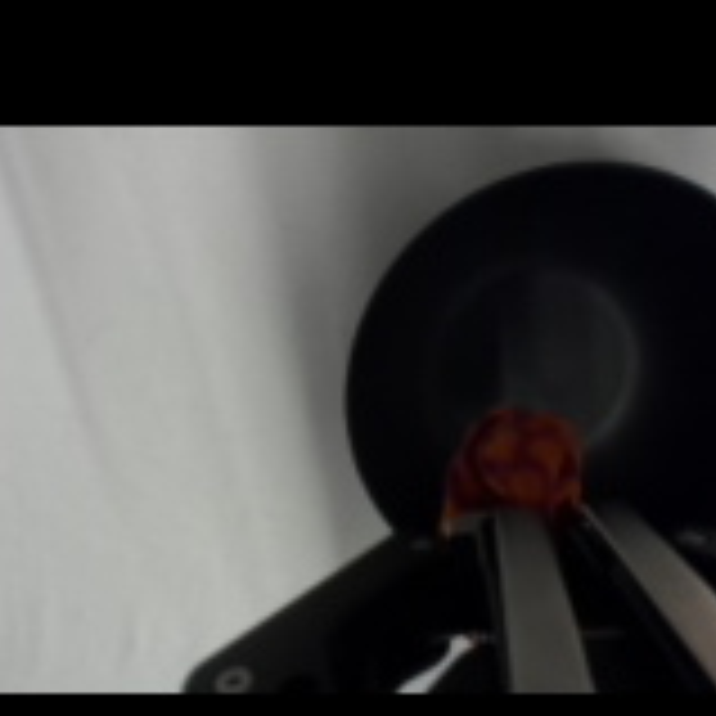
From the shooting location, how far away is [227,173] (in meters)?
0.255

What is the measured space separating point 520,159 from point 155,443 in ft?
0.714

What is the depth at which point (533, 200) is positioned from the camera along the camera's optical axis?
20.8 cm

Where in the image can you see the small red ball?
(511, 466)

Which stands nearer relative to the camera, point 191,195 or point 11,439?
point 191,195

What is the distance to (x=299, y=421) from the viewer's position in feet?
0.890

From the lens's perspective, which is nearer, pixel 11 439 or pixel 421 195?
pixel 421 195

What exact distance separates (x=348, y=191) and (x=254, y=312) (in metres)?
0.070

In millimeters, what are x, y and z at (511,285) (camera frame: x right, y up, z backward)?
(70, 33, -248)

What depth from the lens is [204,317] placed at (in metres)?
0.266

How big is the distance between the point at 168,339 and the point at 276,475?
0.083m

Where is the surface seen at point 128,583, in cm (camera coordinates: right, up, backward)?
(-12.2, -12.1, -29.3)

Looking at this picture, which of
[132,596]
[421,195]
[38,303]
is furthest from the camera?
[132,596]

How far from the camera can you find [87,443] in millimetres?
281

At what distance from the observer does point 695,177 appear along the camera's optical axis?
0.780 ft

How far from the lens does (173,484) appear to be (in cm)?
28.2

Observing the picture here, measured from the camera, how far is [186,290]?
0.265 m

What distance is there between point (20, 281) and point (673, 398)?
0.997 ft
